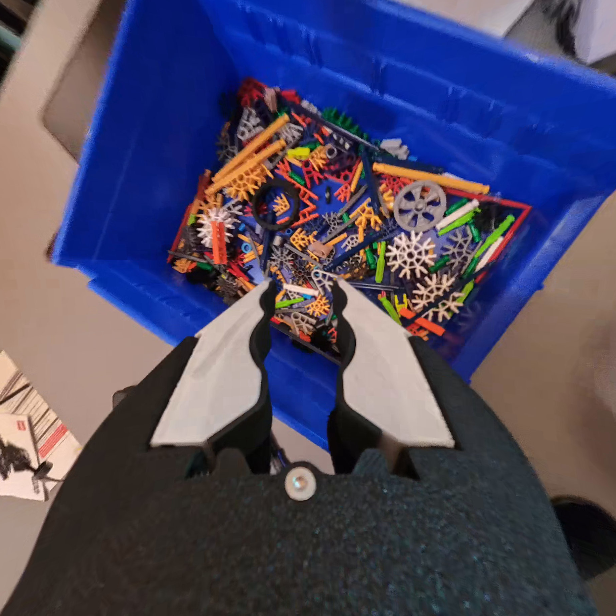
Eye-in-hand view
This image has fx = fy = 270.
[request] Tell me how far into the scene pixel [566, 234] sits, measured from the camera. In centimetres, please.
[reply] 16.3
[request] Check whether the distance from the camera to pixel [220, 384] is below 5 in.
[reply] yes
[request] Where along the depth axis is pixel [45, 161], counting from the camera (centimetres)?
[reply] 31.0
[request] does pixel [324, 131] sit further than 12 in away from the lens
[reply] no
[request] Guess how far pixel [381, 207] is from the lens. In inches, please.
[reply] 8.6
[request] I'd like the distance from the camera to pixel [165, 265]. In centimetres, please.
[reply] 26.2
